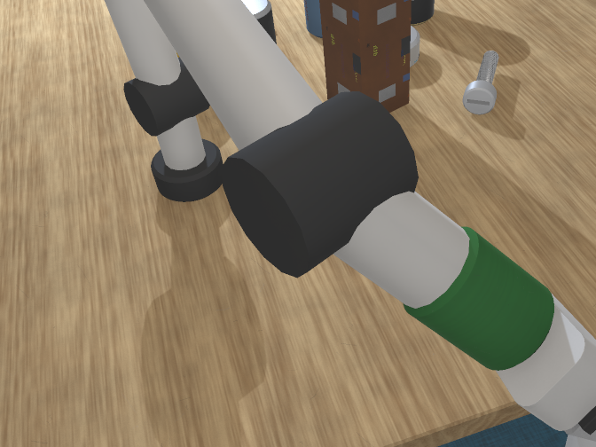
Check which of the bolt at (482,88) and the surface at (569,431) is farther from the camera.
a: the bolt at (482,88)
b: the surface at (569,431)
a
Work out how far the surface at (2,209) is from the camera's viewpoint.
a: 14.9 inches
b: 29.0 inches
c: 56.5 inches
b
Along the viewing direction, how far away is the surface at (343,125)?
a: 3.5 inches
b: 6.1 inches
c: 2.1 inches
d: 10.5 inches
d
